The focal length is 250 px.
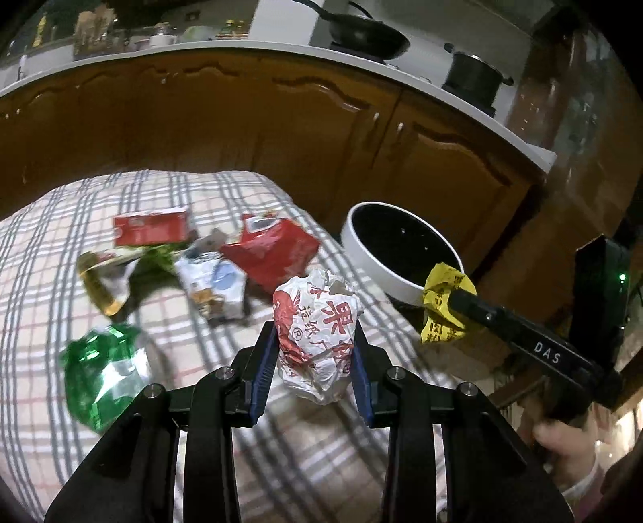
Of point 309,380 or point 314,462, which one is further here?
point 314,462

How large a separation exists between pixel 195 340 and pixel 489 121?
73.0cm

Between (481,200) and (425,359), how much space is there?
590 mm

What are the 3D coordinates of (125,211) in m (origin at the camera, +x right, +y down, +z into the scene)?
(-0.248, -0.072, 0.261)

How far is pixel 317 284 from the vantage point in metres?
0.114

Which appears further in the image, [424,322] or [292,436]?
[424,322]

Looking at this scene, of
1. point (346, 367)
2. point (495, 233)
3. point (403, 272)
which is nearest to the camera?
point (346, 367)

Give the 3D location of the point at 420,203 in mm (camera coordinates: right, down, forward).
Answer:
(325, -179, 666)

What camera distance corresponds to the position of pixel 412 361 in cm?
21.2

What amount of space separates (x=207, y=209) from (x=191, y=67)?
0.856m

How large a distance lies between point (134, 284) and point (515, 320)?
0.315m

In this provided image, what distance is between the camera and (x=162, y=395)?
0.207 ft

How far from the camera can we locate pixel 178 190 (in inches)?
12.51

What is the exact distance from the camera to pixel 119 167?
1086mm

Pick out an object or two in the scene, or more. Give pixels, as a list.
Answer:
- tablecloth [48,250]

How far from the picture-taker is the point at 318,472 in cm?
13.0

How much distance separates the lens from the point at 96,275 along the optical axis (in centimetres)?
15.4

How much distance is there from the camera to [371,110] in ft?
1.875
